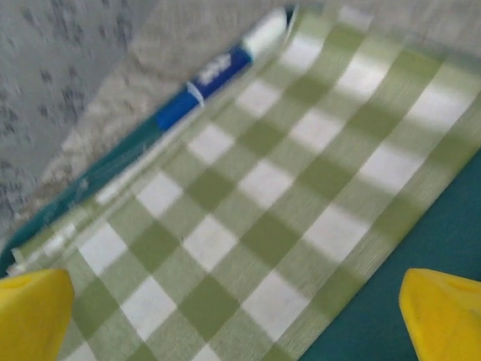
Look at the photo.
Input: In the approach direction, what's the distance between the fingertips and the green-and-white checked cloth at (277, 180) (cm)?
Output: 10.4cm or so.
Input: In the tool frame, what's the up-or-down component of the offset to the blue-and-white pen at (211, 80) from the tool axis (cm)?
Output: You need 2.2cm up.
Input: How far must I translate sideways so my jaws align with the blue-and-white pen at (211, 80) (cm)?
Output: Maybe 1.8cm to the left.
